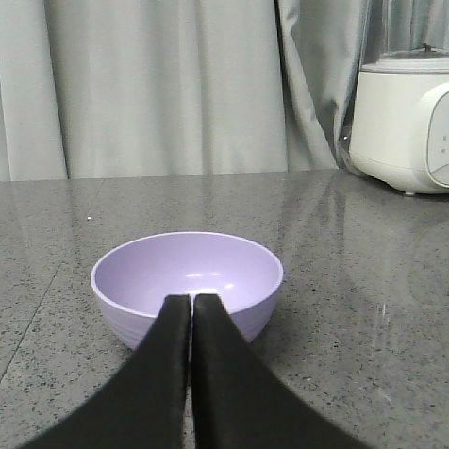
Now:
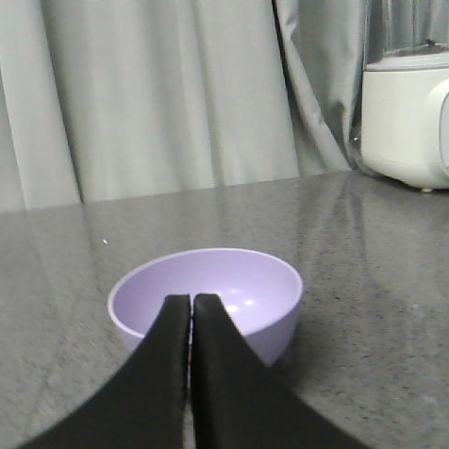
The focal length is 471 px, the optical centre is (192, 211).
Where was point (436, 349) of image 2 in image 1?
[402, 345]
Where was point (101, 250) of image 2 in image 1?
[84, 225]
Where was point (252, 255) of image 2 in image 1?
[233, 239]
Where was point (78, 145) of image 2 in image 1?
[69, 119]
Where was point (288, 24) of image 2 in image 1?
[288, 16]
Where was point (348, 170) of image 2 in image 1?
[335, 168]
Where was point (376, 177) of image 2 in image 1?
[362, 177]
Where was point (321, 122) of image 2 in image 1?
[313, 118]
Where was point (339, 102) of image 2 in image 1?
[332, 100]
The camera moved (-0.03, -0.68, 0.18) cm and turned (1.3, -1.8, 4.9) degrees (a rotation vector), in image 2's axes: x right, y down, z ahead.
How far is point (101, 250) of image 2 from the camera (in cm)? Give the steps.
Same point in image 1: (84, 225)
Lens distortion: small
With the camera's turn undone = (84, 225) rotated by (-1.3, 1.8, -4.9) degrees = (101, 244)
Shift in y = 244 − 250 = -6 px, too small to triangulate
Estimated depth ≈ 58.6 cm
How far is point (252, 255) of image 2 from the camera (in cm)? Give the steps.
Same point in image 1: (233, 239)
Lens distortion: small
With the camera's turn undone = (233, 239) rotated by (-1.3, 1.8, -4.9) degrees = (251, 246)
Shift in y = 246 − 255 = -9 px, too small to triangulate
Estimated depth ≈ 37.2 cm
